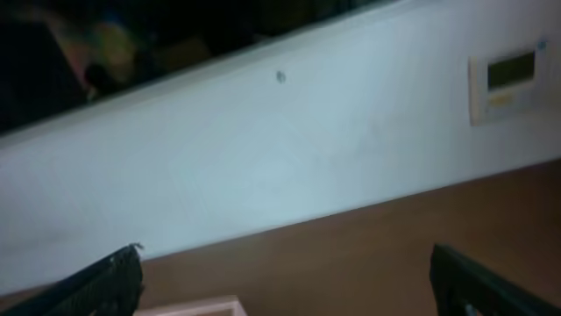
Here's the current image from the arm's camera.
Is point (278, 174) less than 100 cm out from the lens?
Yep.

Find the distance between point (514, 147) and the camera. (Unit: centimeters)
The depth is 58.2 cm.

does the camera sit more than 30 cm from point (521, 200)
Yep.

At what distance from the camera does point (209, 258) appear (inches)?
25.8 in.

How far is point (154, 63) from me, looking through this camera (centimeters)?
62.8 cm from the camera.

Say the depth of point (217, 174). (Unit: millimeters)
Depth: 631 mm.

